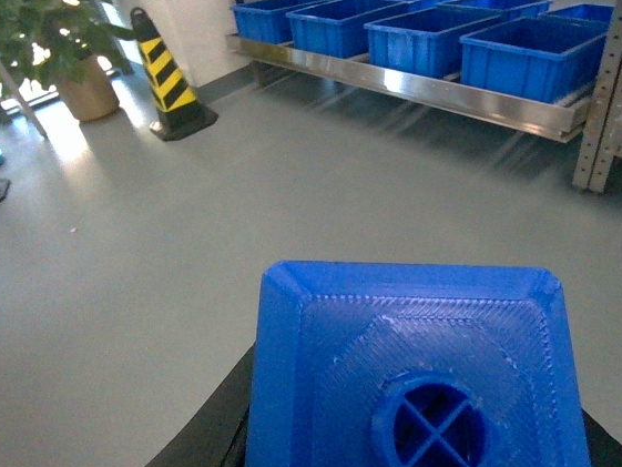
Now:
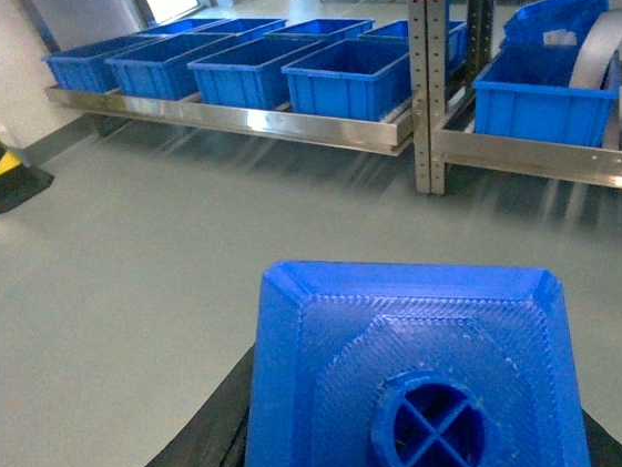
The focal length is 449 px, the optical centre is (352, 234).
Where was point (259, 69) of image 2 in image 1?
[436, 36]
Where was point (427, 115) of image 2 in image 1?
[607, 105]
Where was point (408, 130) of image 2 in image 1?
[582, 118]
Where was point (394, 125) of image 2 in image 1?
[571, 110]
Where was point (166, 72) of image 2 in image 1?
[341, 30]
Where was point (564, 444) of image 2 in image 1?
on the gripper
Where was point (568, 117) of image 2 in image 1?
out of view
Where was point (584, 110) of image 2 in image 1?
out of view
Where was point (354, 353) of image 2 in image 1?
moved
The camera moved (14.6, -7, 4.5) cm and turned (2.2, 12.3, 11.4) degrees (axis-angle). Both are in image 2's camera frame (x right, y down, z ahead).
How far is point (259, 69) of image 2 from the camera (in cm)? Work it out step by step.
In image 1: (436, 36)
Lens distortion: small
With the camera's turn undone = (436, 36) rotated by (-2.2, -12.3, -11.4) degrees = (301, 55)
Disparity in x = 301 - 259 = 42 px
Pixels from centre = 301 - 352 = -51 px
Depth = (focal length × move right - pixels from centre × move ahead) / disparity = (449 × 14.6 - (-51) × 4.5) / 42 = (6555.4 - (-229.5)) / 42 = 6784.9 / 42 = 161.5 cm
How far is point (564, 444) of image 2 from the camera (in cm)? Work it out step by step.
In image 1: it moves with the camera, so can't triangulate
Depth ≈ 6.2 cm
